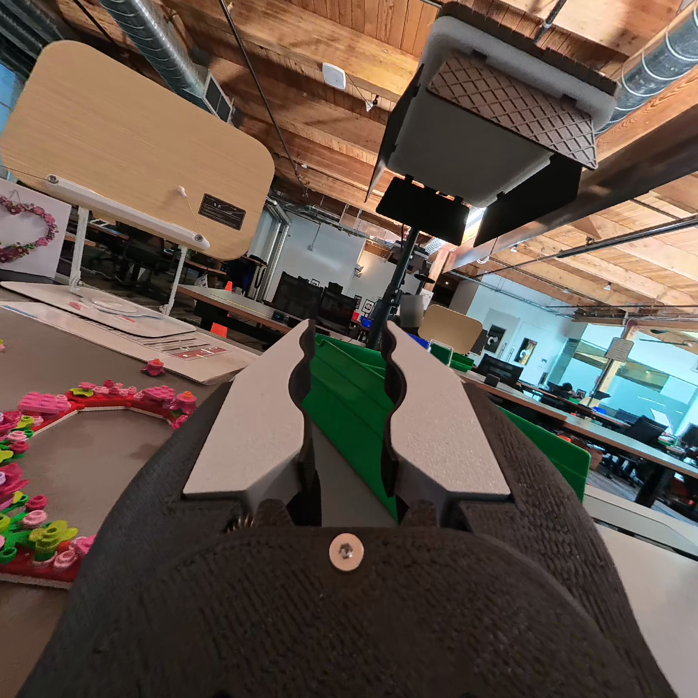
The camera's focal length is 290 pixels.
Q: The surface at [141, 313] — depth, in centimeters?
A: In camera coordinates, the surface at [141, 313] has a depth of 52.0 centimeters.
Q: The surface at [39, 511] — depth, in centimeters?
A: In camera coordinates, the surface at [39, 511] has a depth of 13.4 centimeters.
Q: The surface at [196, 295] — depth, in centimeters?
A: In camera coordinates, the surface at [196, 295] has a depth of 165.0 centimeters.
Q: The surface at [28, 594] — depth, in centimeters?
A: In camera coordinates, the surface at [28, 594] has a depth of 11.9 centimeters.
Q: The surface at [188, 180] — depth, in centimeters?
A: In camera coordinates, the surface at [188, 180] has a depth of 49.5 centimeters.
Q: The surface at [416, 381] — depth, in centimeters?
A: In camera coordinates, the surface at [416, 381] has a depth of 9.4 centimeters.
